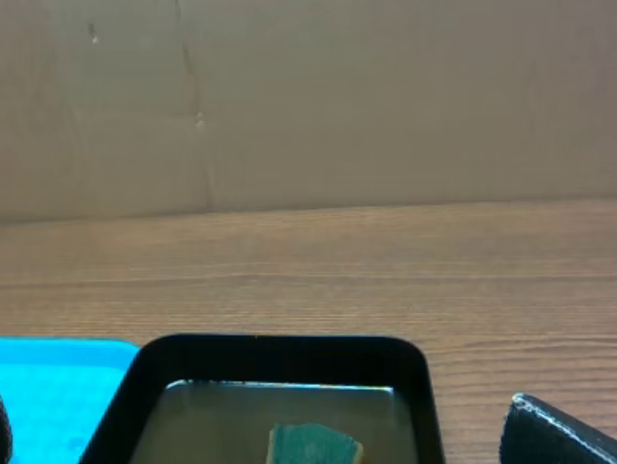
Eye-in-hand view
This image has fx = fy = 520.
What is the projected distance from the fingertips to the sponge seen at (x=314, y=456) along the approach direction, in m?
The along-axis distance from the fingertips to the sponge seen at (x=314, y=456) works out to 0.125 metres.

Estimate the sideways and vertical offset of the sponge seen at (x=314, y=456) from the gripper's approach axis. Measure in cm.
The sideways and vertical offset from the gripper's axis to the sponge seen at (x=314, y=456) is 3.2 centimetres right and 14.9 centimetres down.

